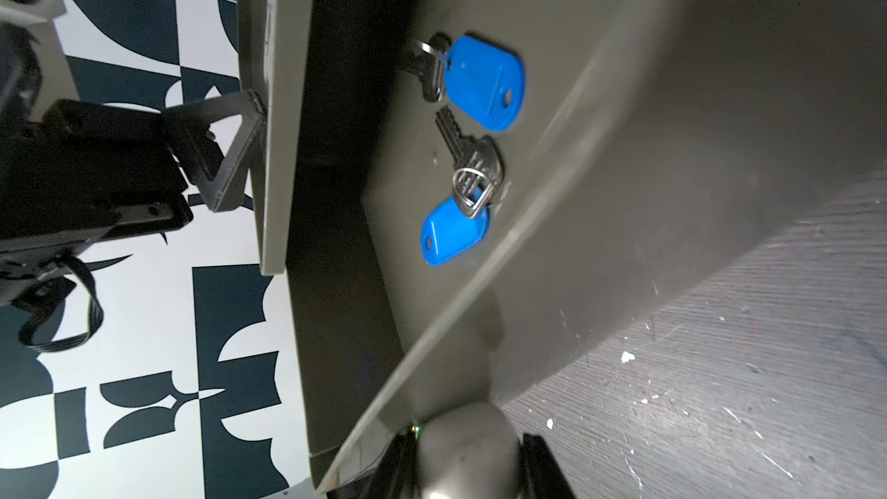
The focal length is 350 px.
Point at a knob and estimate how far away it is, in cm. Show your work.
Location: (468, 472)
Opposite edges: (418, 470), (518, 465)
Size in the image = sqrt((518 - 418)**2 + (470 - 465)**2) = 100 px
Real size ~ 2.4 cm
Depth = focal length * real size / size in the image = 350 * 2.4 / 100 = 8.4 cm
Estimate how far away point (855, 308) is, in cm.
15.7
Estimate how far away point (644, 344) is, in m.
0.240
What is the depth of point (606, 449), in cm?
27.1
